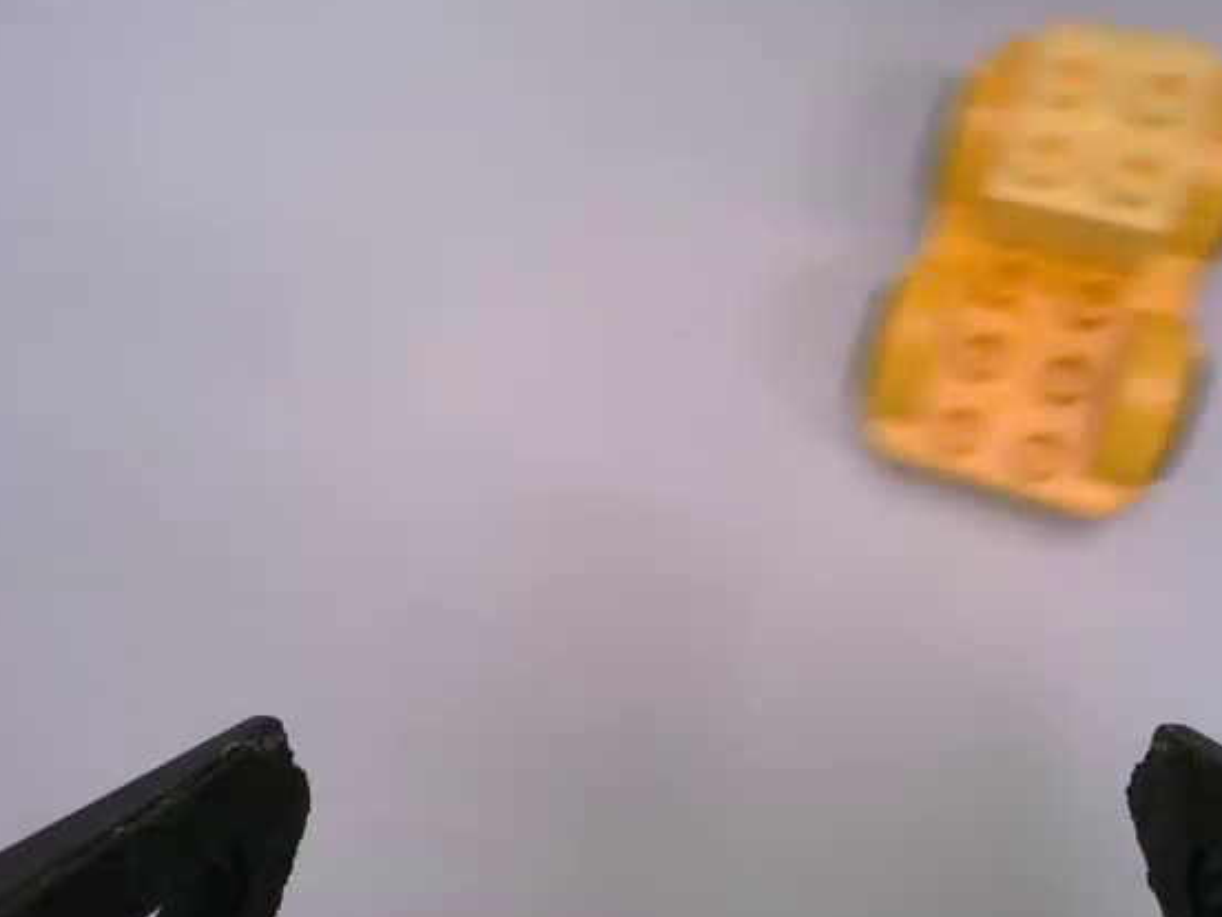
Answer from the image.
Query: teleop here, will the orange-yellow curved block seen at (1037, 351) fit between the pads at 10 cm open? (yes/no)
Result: yes
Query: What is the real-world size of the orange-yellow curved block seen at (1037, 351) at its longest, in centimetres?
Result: 9.3 cm
